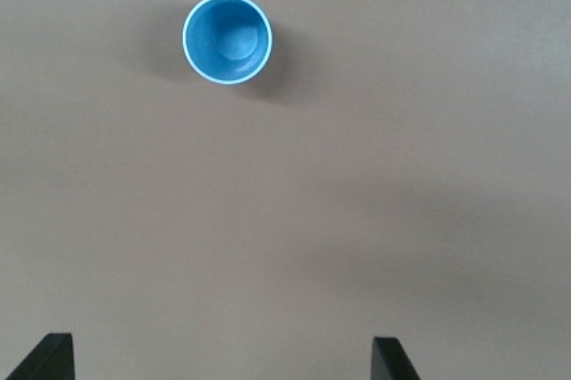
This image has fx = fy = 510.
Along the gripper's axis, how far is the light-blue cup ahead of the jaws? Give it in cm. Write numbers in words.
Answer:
Forty centimetres.
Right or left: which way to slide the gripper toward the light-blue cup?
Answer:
Left.
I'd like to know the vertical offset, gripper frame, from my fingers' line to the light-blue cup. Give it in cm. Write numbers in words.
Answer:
Up fifteen centimetres.
